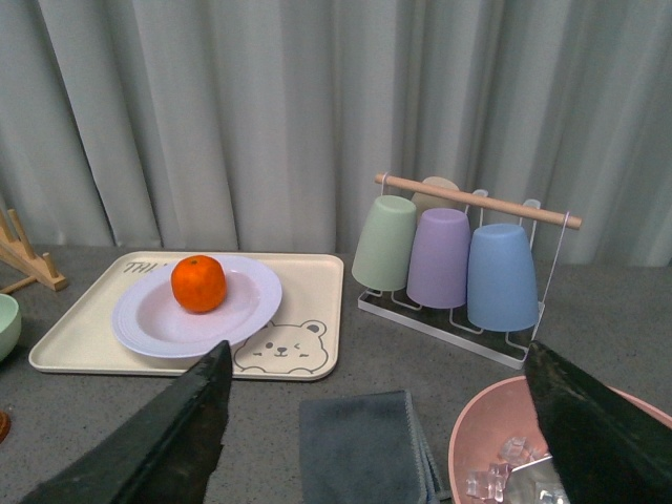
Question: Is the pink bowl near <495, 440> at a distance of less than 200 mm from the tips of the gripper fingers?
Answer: No.

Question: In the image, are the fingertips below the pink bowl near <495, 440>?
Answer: No.

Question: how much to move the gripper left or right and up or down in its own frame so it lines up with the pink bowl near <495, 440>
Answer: Right by 130 mm, then down by 251 mm.

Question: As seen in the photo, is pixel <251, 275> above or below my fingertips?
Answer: Above.

